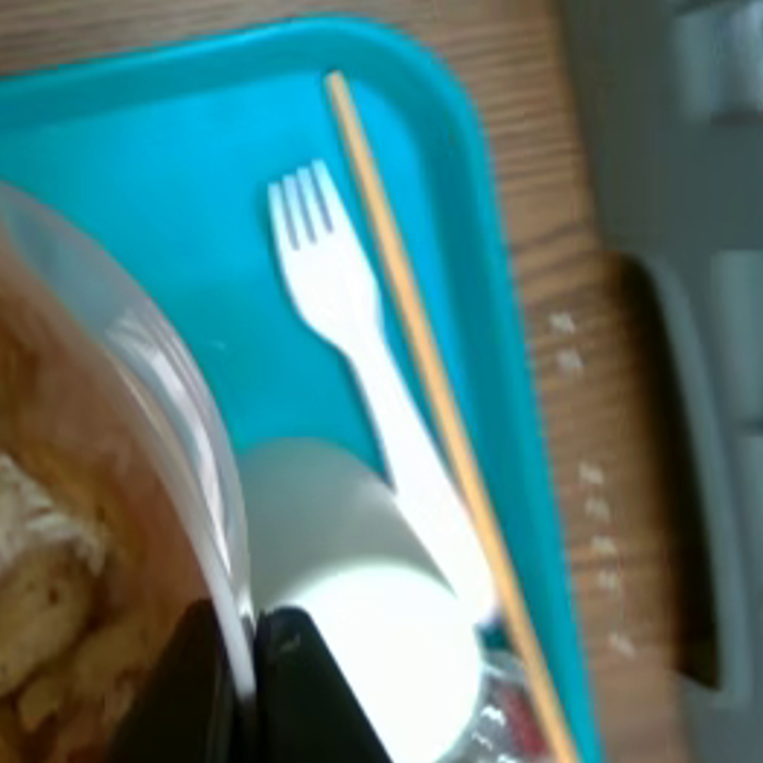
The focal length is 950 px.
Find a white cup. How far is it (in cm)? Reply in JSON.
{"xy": [345, 566], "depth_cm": 21.5}
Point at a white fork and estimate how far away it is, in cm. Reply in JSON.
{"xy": [324, 266], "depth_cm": 28.4}
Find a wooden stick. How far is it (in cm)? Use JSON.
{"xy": [397, 263], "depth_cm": 28.9}
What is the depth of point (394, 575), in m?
0.215
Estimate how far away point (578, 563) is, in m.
0.317
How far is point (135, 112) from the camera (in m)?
0.275
